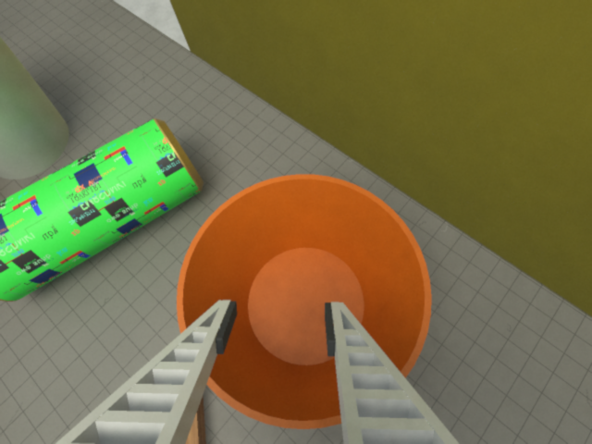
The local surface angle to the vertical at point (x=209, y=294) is 23°.
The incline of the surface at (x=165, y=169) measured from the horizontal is 46°.
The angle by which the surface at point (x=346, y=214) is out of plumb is 23°.
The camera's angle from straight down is 23°.
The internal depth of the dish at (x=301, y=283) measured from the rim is 0.05 m.
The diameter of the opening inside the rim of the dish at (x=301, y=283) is 0.11 m.
